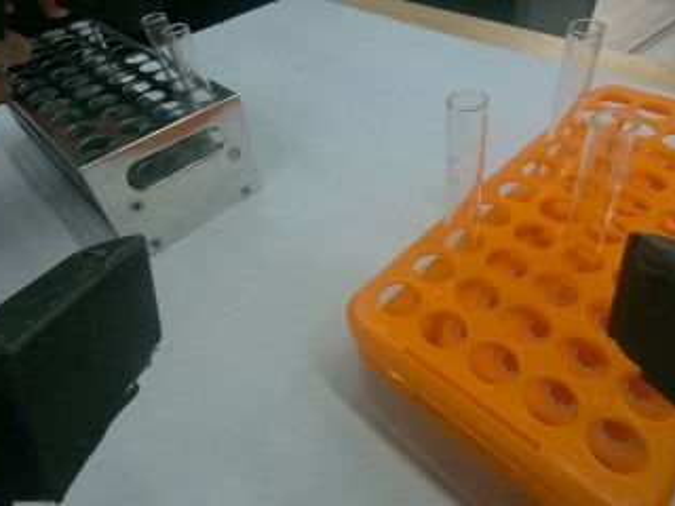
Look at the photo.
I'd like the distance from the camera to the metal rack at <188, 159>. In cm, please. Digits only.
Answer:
28.7
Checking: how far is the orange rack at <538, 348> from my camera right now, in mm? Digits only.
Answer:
166
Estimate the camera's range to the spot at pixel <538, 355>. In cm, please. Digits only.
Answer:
16.4
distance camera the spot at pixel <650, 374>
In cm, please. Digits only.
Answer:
7.6
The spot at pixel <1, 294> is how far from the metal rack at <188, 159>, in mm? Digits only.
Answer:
144
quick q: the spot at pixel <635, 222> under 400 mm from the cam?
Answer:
Yes.
